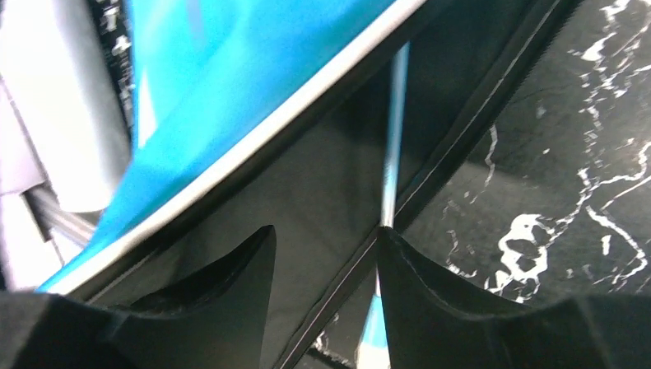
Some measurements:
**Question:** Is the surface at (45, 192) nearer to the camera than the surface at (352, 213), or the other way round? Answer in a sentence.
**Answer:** Between the surface at (352, 213) and the surface at (45, 192), the lens is nearest to the surface at (352, 213).

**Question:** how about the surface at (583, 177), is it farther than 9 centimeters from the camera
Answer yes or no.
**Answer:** yes

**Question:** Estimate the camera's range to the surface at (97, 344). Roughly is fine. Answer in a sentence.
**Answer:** As far as I can tell, the surface at (97, 344) is 4 centimeters from the camera.

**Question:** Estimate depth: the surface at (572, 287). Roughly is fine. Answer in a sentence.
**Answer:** The estimated depth of the surface at (572, 287) from the camera is 18 centimeters.

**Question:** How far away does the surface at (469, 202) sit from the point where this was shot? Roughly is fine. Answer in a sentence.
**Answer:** As far as I can tell, the surface at (469, 202) is 19 centimeters from the camera.

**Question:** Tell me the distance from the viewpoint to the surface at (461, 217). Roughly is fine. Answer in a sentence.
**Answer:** From the viewpoint of this photo, the surface at (461, 217) is 20 centimeters away.

